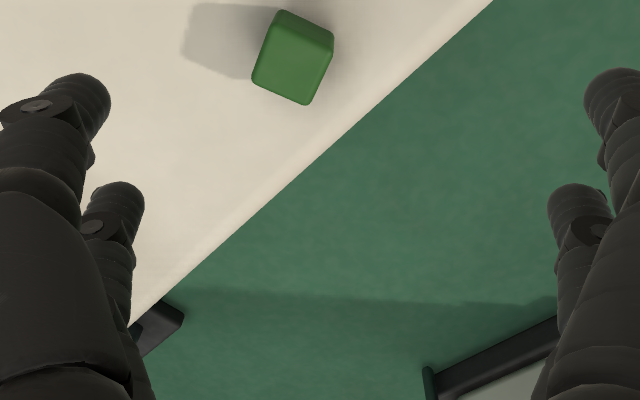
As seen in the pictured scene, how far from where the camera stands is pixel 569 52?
46.12 inches

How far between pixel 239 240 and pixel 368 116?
0.663 m

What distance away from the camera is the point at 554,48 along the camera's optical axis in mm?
1167

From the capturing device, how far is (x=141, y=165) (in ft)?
1.441

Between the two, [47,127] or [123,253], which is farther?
[123,253]

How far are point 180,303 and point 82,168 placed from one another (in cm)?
186.1

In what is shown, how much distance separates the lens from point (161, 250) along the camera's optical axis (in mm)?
505

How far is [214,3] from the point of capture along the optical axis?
0.348m

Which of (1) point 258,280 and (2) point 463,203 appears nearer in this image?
(2) point 463,203

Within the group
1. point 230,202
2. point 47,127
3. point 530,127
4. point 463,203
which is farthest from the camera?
point 463,203

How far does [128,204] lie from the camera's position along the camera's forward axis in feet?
0.457

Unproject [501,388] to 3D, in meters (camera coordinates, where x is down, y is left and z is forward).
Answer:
(0.748, -0.720, 1.758)

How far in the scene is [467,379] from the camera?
1874 millimetres

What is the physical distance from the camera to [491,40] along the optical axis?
1163 millimetres

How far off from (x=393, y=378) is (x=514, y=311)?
2.153ft

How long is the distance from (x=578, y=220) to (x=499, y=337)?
6.414 ft

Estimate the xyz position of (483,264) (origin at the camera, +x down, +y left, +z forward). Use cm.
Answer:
(23.7, -60.0, 162.5)

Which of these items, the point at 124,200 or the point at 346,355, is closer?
the point at 124,200

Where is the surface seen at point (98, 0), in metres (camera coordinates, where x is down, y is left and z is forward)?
(-0.158, 0.175, 0.350)

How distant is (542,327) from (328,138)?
66.96 inches

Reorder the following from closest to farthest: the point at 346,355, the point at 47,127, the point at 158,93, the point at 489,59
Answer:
the point at 47,127
the point at 158,93
the point at 489,59
the point at 346,355

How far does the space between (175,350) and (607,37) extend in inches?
78.29

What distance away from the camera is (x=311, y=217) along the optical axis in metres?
1.534
